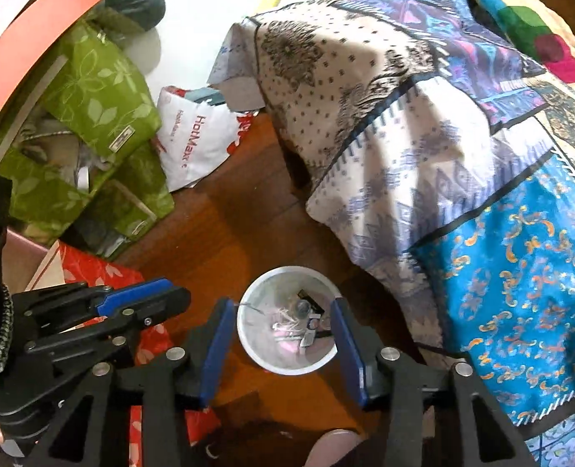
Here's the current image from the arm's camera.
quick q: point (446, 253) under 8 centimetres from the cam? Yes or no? no
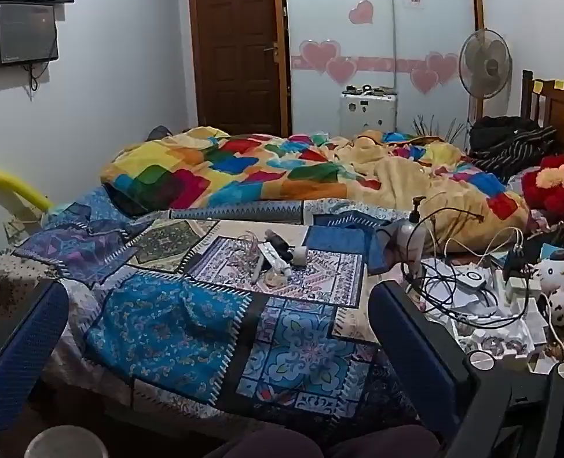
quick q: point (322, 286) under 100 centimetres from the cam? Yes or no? yes
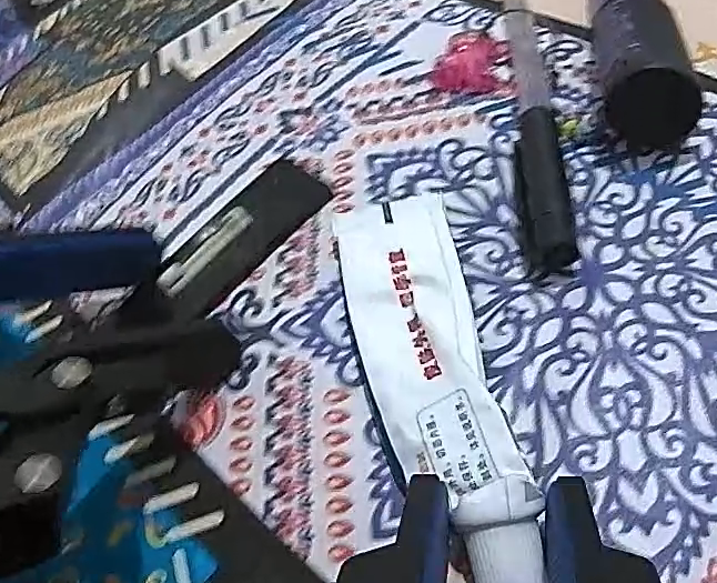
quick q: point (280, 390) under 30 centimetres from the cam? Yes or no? yes
